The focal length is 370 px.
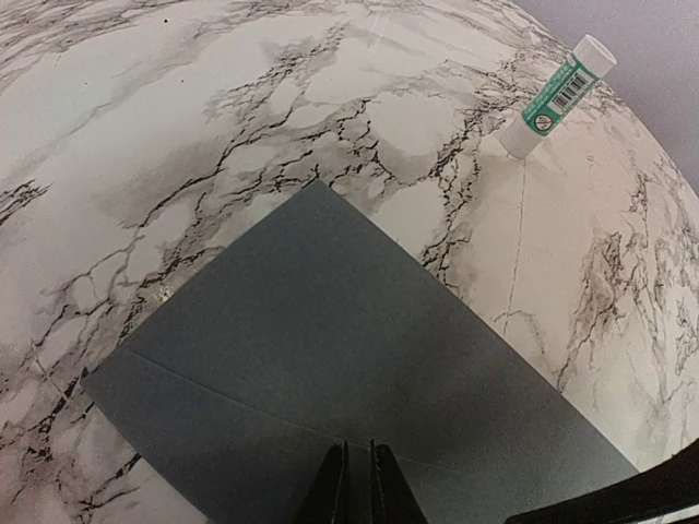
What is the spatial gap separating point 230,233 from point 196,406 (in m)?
0.058

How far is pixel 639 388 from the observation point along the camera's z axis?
15.0 centimetres

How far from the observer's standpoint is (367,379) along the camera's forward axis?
111mm

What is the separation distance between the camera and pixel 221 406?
0.094 m

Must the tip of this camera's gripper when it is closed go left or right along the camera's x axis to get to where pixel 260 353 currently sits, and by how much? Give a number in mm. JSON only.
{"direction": "left", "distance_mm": 29}

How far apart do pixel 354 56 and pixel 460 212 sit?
0.112m

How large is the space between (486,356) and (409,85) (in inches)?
5.94

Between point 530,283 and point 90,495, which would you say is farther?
point 530,283

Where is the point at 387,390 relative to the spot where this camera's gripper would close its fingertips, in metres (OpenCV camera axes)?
(0.009, -0.015, 0.018)

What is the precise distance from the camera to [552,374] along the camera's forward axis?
13.5cm

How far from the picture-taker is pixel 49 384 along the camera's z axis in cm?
7.9

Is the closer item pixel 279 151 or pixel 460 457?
pixel 460 457

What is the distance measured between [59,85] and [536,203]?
9.88 inches

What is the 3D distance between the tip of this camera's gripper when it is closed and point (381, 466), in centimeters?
1.7

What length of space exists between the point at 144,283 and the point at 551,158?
0.230 meters

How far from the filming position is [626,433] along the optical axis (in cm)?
13.4

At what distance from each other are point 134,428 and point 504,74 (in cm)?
30.7

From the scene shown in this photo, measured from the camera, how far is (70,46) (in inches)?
5.25

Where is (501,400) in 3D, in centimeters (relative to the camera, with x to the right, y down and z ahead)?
(5.3, 4.8, 12.2)

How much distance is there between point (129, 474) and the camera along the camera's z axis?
78 mm

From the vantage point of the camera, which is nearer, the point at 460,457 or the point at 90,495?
the point at 90,495

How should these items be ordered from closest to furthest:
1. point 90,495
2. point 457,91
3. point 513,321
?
point 90,495
point 513,321
point 457,91

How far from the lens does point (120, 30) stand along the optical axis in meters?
0.148

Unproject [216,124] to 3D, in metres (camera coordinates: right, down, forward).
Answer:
(-0.057, -0.060, 0.137)

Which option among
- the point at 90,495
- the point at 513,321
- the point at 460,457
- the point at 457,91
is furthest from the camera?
the point at 457,91

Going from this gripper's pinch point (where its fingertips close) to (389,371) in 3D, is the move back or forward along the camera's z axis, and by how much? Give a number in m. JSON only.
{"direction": "forward", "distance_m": 0.021}

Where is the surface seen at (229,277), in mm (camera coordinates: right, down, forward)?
(-40, 3, 111)
